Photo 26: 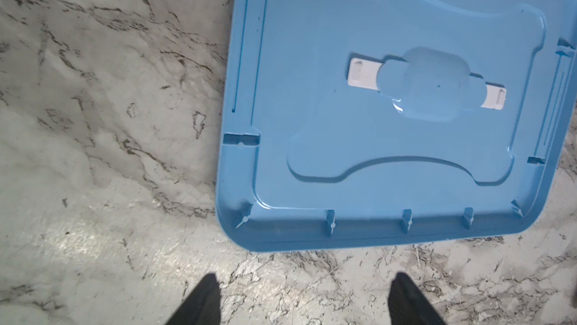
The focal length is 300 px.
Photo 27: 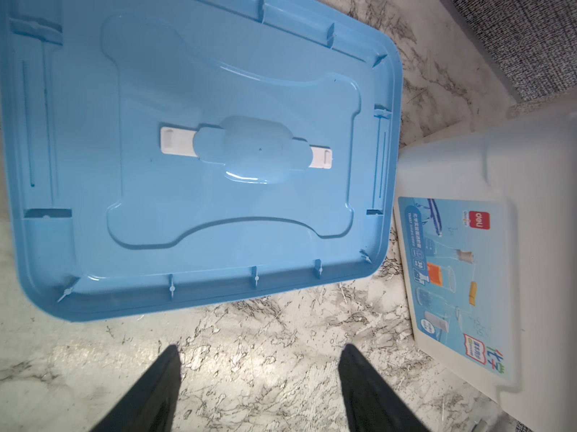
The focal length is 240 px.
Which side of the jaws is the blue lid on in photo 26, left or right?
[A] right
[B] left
[A] right
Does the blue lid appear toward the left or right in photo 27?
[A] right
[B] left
[B] left
